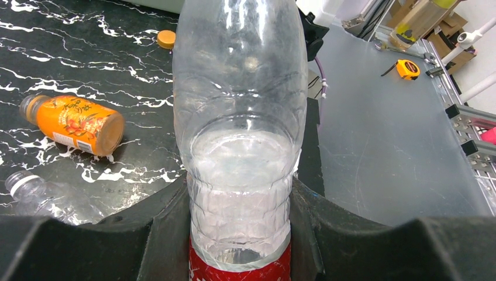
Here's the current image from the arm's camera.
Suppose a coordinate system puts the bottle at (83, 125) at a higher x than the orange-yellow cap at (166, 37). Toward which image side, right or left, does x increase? left
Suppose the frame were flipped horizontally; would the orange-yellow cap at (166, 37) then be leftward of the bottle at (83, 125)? yes
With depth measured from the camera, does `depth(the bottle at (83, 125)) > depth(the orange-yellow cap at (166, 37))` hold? no
